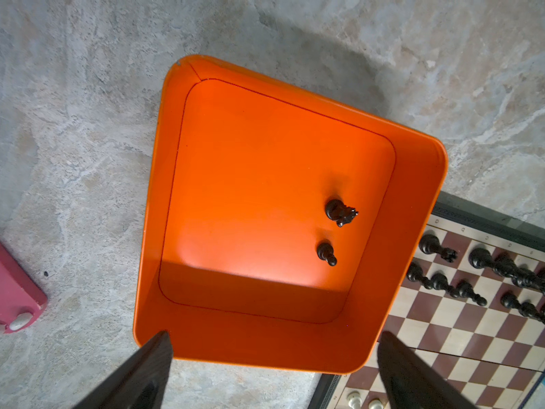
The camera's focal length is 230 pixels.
What sign is the orange tray at (411, 212)'s horizontal offset from centre if leftward counts as positive, negative or positive?
A: negative B: positive
A
After spinning the image a half circle, would the orange tray at (411, 212) lie right or left of centre?
A: right B: left
B
Which way should the gripper move sideways to bump into the black pawn, left or right, from the camera's view?
A: left B: right
B
